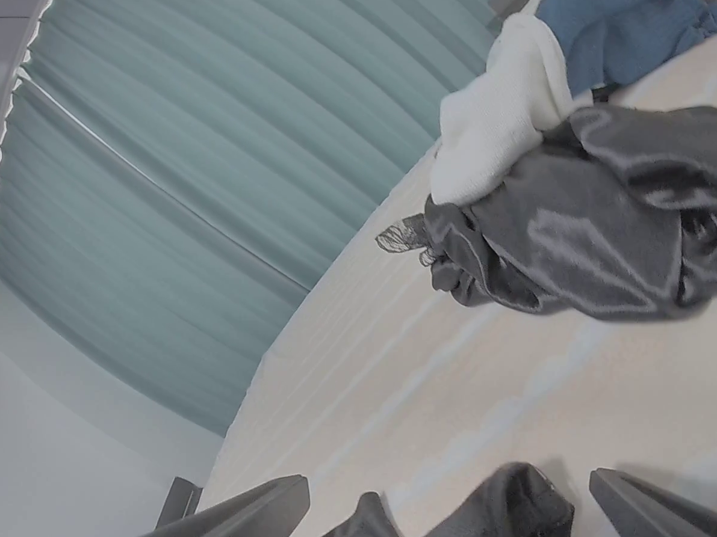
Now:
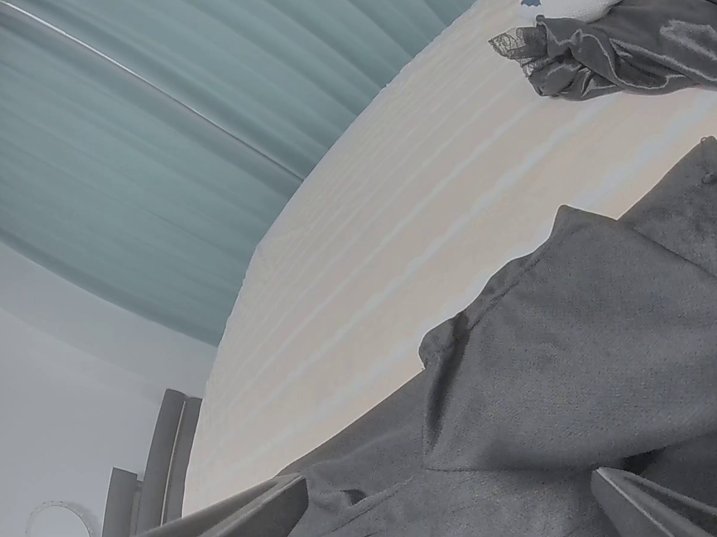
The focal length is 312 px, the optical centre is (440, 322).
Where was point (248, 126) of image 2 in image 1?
[259, 240]
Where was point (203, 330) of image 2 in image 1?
[218, 423]
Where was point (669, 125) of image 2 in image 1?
[530, 384]
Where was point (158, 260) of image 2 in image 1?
[176, 355]
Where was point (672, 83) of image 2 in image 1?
[548, 307]
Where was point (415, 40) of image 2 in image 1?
[408, 157]
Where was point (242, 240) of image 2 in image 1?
[255, 344]
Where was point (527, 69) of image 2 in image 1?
[424, 259]
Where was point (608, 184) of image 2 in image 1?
[446, 465]
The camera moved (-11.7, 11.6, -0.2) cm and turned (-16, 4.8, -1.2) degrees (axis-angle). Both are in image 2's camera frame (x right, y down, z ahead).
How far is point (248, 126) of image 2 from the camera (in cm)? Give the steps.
Match in image 1: (259, 240)
Lens distortion: too large to triangulate
Depth by eye ≈ 116.5 cm
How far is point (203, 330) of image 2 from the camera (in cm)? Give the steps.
Match in image 1: (218, 423)
Lens distortion: too large to triangulate
Depth by eye ≈ 205.4 cm
